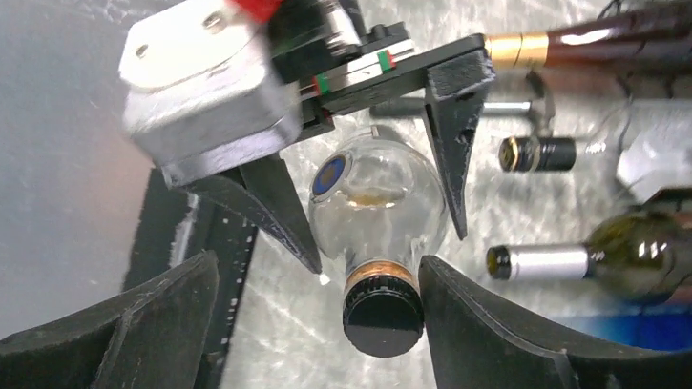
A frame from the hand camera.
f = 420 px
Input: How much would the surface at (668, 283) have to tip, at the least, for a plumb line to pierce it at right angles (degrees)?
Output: 14 degrees
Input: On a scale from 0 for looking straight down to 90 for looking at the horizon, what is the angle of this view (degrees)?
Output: 7 degrees
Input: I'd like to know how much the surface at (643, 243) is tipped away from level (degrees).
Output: 22 degrees
